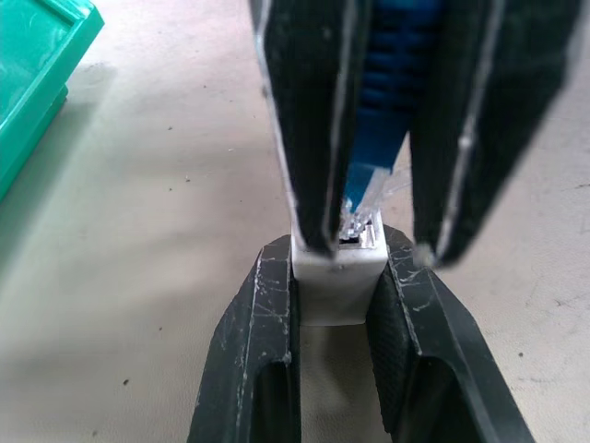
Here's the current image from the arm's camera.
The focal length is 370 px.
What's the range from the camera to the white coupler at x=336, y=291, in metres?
0.07 metres
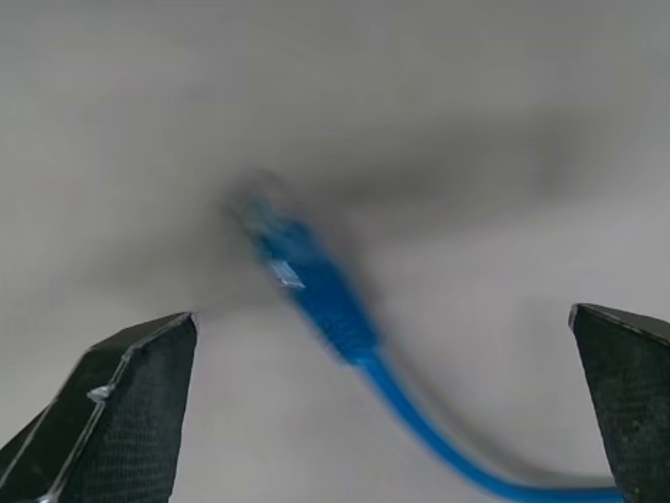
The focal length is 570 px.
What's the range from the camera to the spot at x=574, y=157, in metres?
0.12 metres
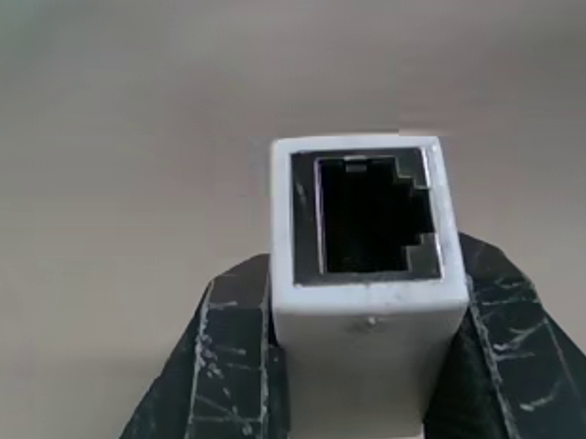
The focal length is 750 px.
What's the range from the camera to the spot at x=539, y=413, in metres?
0.06 metres
